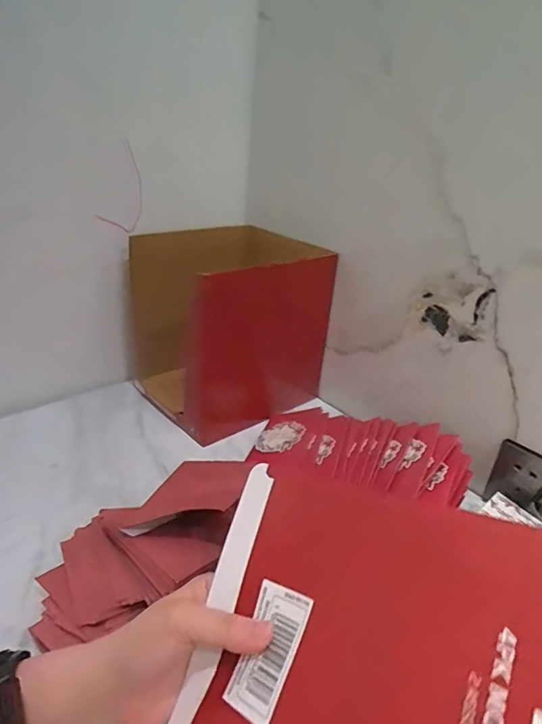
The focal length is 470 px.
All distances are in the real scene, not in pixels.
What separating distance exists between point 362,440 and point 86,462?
1.129ft

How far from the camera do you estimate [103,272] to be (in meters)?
0.71

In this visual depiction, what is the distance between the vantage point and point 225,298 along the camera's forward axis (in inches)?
23.05

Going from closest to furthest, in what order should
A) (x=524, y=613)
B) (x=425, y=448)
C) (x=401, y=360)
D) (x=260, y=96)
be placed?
1. (x=524, y=613)
2. (x=425, y=448)
3. (x=401, y=360)
4. (x=260, y=96)

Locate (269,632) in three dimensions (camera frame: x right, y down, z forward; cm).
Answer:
(-0.1, 16.4, 28.3)

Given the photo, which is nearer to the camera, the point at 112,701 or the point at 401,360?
the point at 112,701

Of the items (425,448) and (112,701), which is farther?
(425,448)

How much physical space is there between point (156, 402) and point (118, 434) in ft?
0.35

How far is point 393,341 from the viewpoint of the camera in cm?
63.7

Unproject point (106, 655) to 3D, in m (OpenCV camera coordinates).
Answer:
(-0.104, 0.185, 0.293)

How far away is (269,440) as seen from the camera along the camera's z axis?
0.63 metres

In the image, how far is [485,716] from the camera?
0.20m

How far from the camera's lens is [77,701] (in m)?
0.28

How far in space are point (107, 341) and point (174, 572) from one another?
36.8cm

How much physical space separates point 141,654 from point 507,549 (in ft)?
0.73

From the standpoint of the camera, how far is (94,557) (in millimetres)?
399

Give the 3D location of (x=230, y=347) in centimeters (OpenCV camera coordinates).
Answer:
(-5.7, -2.1, 65.7)

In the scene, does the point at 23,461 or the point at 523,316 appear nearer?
the point at 523,316

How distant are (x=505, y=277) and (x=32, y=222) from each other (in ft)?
1.81

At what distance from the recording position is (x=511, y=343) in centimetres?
51.9

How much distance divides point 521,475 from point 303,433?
264 mm

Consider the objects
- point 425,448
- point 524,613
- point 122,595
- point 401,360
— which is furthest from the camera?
point 401,360

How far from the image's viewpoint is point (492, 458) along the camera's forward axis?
0.57 metres
